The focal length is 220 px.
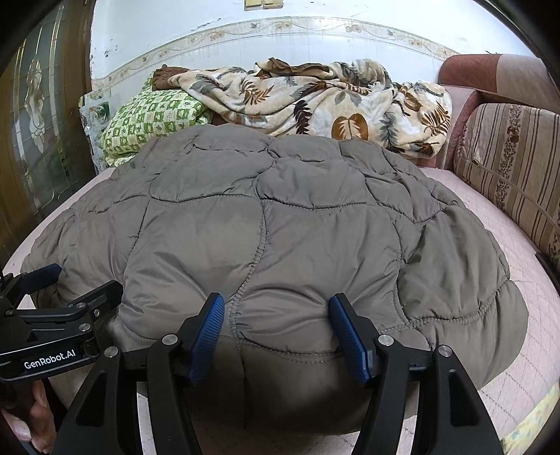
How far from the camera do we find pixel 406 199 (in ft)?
0.516

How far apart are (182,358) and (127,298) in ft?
0.237

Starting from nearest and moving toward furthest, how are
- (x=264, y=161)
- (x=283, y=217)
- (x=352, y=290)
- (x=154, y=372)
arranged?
(x=154, y=372) → (x=352, y=290) → (x=283, y=217) → (x=264, y=161)

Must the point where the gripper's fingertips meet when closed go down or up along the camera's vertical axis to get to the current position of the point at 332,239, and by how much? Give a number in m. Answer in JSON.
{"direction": "up", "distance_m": 0.038}

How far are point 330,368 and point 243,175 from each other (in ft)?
0.464

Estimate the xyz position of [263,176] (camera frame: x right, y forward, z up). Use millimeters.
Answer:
(-10, 159, 49)

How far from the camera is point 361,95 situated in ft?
1.764

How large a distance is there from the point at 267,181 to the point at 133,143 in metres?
0.741

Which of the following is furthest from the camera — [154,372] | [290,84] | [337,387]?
[290,84]

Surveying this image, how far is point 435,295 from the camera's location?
0.099 metres

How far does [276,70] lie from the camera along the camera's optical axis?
1.997ft

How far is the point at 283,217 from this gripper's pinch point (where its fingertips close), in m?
0.052

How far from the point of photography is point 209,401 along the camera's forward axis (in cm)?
7.8

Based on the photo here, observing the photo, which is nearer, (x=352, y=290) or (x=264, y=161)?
(x=352, y=290)

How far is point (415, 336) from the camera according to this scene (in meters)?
0.091

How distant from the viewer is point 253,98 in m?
0.568

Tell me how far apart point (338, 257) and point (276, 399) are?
0.084 metres

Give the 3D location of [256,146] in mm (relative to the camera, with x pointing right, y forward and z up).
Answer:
(-24, 234, 111)

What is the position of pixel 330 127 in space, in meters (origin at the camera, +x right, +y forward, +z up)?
(0.157, 0.553, 0.333)

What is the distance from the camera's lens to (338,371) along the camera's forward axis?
84 mm

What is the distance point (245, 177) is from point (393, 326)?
143mm

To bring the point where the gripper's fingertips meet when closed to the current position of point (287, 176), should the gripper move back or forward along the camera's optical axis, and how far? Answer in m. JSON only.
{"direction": "forward", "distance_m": 0.029}

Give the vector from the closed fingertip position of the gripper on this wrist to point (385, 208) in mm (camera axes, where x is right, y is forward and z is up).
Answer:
(80, 15, 61)

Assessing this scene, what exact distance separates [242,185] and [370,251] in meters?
0.100

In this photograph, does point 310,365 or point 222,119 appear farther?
point 222,119

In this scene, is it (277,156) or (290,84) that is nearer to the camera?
(277,156)

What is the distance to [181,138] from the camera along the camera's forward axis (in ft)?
0.788
